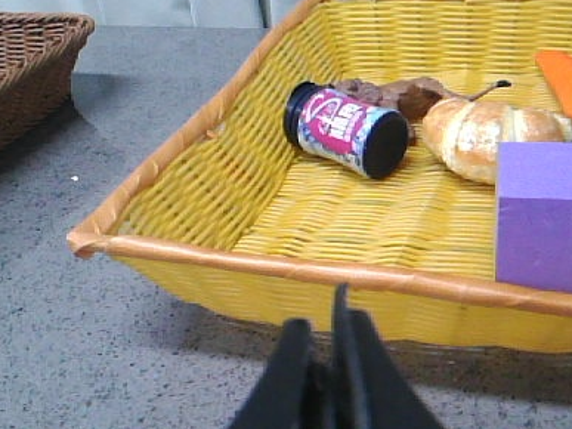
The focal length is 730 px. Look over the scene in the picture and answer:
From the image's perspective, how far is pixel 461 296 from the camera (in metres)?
0.288

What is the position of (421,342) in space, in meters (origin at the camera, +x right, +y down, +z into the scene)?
(0.067, 0.063, 0.362)

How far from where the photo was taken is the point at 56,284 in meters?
0.434

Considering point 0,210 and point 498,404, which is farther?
point 0,210

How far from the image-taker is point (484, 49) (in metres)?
0.599

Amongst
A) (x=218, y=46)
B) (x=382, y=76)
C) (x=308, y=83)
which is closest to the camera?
(x=308, y=83)

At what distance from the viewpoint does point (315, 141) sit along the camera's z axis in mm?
488

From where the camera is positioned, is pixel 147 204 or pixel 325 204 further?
pixel 325 204

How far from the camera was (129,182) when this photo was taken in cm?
38.6

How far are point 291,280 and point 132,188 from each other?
114 mm

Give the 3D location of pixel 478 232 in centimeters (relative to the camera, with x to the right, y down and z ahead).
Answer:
(11.2, 1.1, 42.1)

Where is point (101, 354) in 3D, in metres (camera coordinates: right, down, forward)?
(-0.093, 0.070, 0.380)

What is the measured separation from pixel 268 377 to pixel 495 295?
20.9 cm

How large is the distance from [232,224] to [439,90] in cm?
20.0

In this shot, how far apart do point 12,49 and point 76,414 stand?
44.1 cm

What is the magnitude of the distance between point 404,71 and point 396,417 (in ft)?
1.854

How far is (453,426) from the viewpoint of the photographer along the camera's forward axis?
1.045 ft

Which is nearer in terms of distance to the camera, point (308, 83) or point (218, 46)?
point (308, 83)

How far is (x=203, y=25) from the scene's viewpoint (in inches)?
32.28

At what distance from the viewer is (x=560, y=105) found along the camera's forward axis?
50.4 cm

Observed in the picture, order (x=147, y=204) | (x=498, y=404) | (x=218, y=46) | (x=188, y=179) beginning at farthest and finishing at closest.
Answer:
(x=218, y=46) > (x=188, y=179) > (x=147, y=204) > (x=498, y=404)

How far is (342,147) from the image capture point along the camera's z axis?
0.471m

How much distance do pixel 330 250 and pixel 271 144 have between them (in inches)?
4.58
